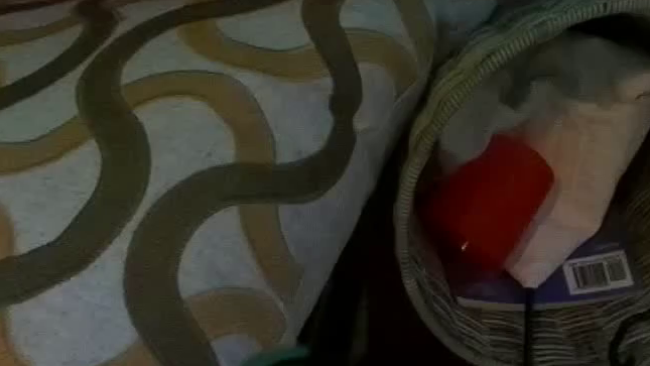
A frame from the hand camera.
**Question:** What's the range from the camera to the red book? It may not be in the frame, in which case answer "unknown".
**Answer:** unknown

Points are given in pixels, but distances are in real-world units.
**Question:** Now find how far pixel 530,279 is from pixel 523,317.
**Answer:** 3.0 centimetres

